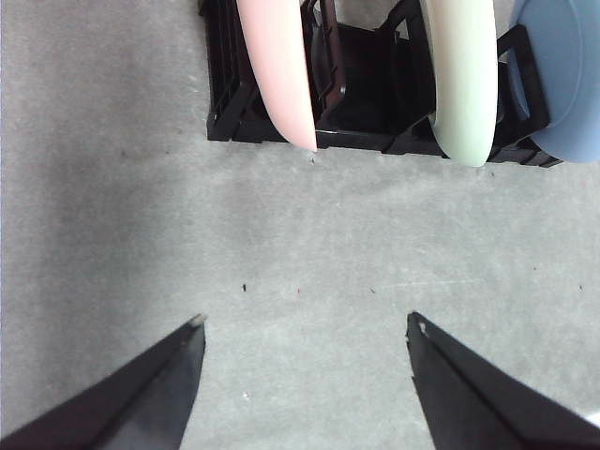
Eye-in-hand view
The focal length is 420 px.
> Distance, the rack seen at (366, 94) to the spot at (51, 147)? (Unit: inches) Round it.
about 10in
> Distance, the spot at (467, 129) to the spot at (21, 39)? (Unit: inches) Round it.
about 12in
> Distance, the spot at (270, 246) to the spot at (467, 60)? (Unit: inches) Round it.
about 7in
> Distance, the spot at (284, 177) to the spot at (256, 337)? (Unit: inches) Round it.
about 5in
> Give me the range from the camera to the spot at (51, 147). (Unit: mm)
about 272mm
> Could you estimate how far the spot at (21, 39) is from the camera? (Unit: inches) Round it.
about 11in
